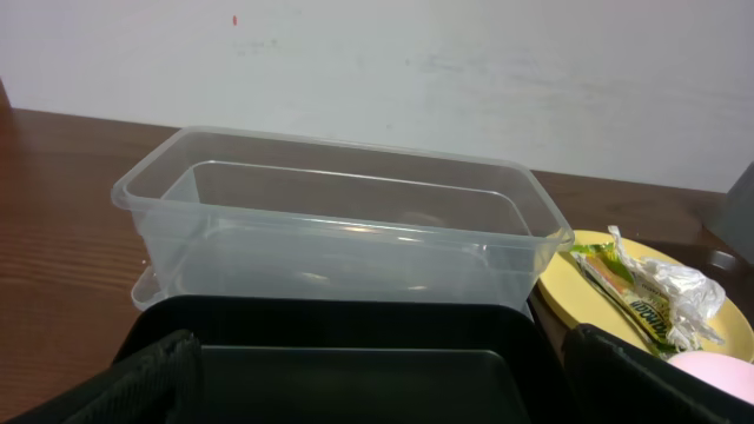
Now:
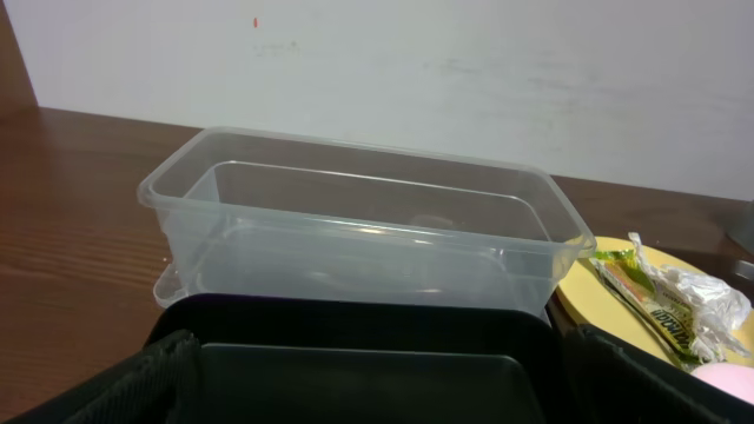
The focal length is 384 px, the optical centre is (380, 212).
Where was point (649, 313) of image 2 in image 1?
[629, 305]
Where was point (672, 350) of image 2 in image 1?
[650, 340]
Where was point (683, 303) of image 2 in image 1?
[661, 293]
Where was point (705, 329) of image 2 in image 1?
[681, 318]
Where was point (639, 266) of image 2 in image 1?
[618, 259]
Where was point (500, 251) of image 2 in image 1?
[483, 247]
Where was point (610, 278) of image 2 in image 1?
[591, 271]
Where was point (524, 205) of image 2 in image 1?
[507, 201]
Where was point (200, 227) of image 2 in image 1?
[180, 229]
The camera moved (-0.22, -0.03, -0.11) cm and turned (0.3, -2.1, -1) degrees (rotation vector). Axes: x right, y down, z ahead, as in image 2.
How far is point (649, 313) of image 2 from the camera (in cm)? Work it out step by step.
Same point in image 1: (629, 305)
Lens distortion: small
With the camera's turn undone = (629, 305) rotated by (-0.3, 2.1, 1) degrees = (648, 314)
Shift in x = 648 - 649 = -1 px, too small to triangulate
Estimated depth ≈ 34.2 cm
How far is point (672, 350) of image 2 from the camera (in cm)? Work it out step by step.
Same point in image 1: (650, 340)
Lens distortion: small
With the camera's turn undone = (650, 340) rotated by (-0.3, 2.1, 1) degrees = (670, 351)
Shift in x = 670 - 672 = -2 px, too small to triangulate
Estimated depth ≈ 31.0 cm
